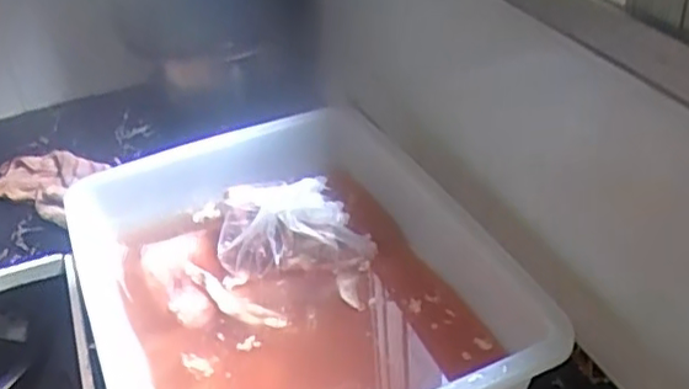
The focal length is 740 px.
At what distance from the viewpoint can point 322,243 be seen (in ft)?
2.666

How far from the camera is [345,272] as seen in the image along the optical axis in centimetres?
82.1

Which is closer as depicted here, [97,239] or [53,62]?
[97,239]

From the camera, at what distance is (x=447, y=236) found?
87.0 cm

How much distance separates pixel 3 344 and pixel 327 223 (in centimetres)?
72.5

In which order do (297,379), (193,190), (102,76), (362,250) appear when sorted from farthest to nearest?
(102,76) → (193,190) → (362,250) → (297,379)

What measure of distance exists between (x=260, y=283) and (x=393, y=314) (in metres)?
0.486

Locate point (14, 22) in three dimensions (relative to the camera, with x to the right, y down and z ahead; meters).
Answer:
(-0.451, -0.234, 1.008)

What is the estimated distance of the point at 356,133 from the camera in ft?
2.788

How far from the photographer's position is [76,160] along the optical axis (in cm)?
101.7

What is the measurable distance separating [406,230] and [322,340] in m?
0.199

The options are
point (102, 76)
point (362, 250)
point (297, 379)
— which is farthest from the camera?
point (102, 76)

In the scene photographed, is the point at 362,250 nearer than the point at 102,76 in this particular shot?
Yes

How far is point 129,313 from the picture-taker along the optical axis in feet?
2.648

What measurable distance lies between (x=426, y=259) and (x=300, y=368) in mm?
240

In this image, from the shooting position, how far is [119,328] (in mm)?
798

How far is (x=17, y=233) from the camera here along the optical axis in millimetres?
993

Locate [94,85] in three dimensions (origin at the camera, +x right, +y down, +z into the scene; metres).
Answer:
(-0.351, -0.153, 1.037)

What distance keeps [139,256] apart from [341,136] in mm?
270

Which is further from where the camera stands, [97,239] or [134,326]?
[97,239]

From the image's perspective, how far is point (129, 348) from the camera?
0.772 m

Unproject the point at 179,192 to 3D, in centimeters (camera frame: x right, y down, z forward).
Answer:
(-20.3, -0.2, 90.5)

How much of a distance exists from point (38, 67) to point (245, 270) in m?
0.470
